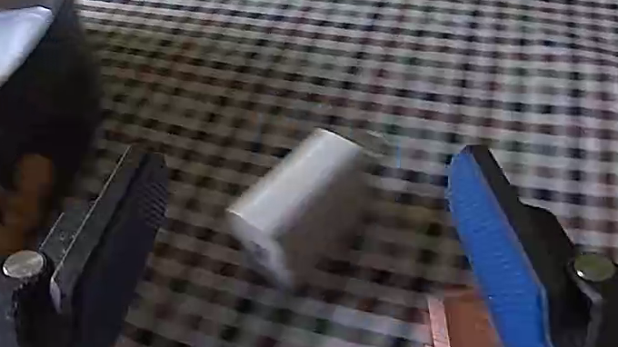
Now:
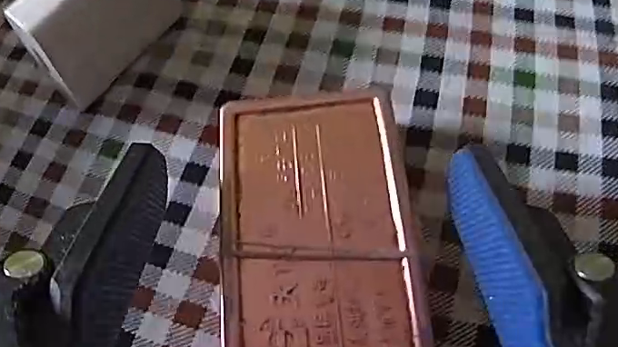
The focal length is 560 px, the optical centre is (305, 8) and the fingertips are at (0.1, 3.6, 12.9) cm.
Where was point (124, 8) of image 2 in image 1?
[330, 210]
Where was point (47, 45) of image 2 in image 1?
[286, 246]
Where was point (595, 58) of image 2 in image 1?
out of view
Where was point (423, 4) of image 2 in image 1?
[563, 201]
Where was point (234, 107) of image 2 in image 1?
[440, 296]
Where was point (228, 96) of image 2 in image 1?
[421, 283]
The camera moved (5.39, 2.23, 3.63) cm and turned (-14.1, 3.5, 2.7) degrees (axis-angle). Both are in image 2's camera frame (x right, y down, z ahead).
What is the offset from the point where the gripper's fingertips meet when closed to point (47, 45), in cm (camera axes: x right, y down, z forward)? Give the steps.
Match in image 1: (286, 246)
Lens distortion: too large to triangulate
Depth by eye ~ 13.7 cm
Right of the camera ~ -6.8 cm
Down from the camera ~ 1.0 cm
From the fingertips = (right, down, depth) - fingertips = (-6.8, 1.0, 13.7) - (0.1, 3.6, 12.9) = (-6.9, -2.6, 0.8) cm
Between the fingers? no
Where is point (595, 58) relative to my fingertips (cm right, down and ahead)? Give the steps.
Match in image 1: out of view, so can't triangulate
Depth by eye ~ 15.3 cm
Right of the camera ~ 8.8 cm
Down from the camera ~ 1.5 cm
From the fingertips = (right, down, depth) - fingertips = (8.8, 1.5, 15.3) - (0.1, 3.6, 12.9) = (8.7, -2.1, 2.4) cm
Between the fingers? no
